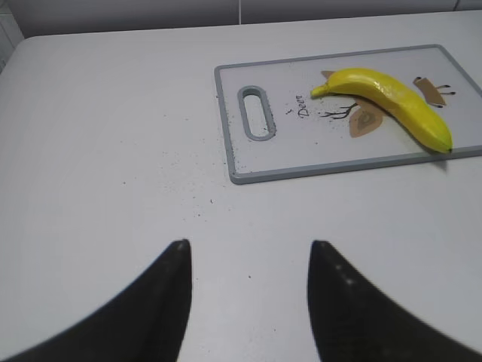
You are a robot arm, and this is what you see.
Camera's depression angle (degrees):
52°
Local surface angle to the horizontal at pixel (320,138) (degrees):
1°
